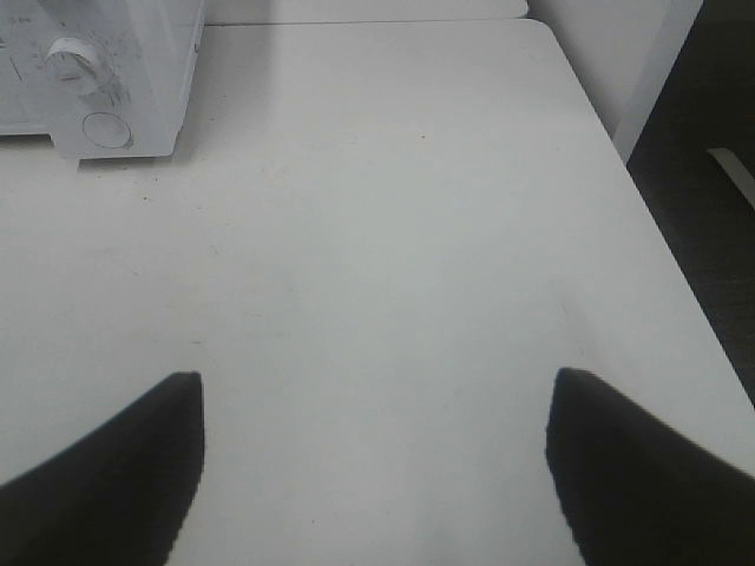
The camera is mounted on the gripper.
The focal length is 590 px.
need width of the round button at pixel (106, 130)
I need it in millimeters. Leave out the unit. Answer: 37
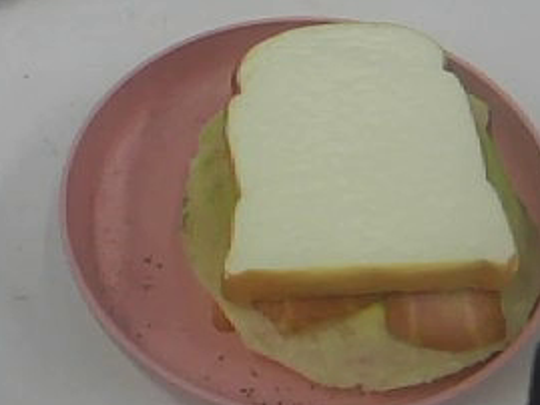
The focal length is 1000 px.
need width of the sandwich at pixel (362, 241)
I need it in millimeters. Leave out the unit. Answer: 133
